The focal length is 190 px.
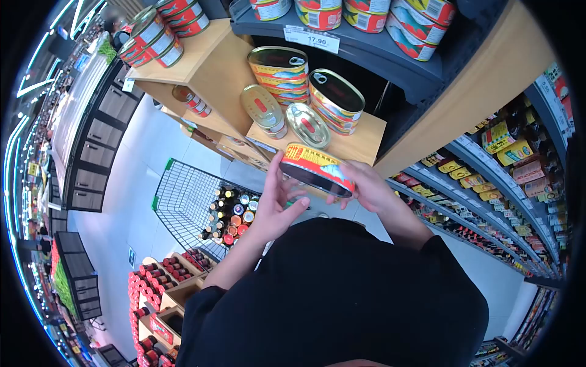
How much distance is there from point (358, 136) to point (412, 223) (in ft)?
0.867

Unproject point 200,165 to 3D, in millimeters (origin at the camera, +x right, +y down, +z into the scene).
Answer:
(-984, -154, 1805)

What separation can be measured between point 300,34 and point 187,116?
2.046 ft

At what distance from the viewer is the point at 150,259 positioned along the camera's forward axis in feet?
3.248

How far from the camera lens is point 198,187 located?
1229 mm

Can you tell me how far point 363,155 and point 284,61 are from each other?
0.302 metres

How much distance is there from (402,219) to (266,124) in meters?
0.362

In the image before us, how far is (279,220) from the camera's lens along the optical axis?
0.986 ft

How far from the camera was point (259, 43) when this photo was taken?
1.309 ft

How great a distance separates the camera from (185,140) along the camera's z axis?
2041 mm

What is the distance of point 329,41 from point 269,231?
1.095 feet

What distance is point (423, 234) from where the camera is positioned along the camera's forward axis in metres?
0.315

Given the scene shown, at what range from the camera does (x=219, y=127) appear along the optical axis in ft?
2.116

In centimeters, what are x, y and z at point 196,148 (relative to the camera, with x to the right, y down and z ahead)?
(-111.2, -36.6, 191.9)

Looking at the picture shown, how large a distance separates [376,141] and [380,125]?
0.169 feet

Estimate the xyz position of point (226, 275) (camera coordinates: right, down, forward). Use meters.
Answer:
(-0.138, 0.193, 0.329)

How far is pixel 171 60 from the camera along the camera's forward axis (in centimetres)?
27.3

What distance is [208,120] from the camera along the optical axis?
0.649 metres
